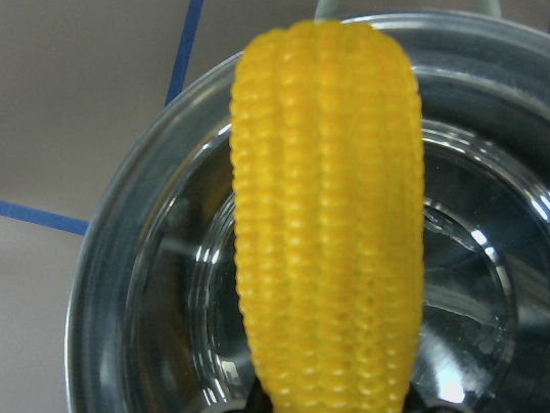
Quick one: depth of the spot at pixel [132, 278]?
203 mm

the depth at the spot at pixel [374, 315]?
119 mm

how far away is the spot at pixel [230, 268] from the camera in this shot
259 mm

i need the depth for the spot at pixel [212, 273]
254 mm

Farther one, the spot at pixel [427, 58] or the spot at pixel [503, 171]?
the spot at pixel [503, 171]

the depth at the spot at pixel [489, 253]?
248 mm

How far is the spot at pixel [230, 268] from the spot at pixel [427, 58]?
146 mm

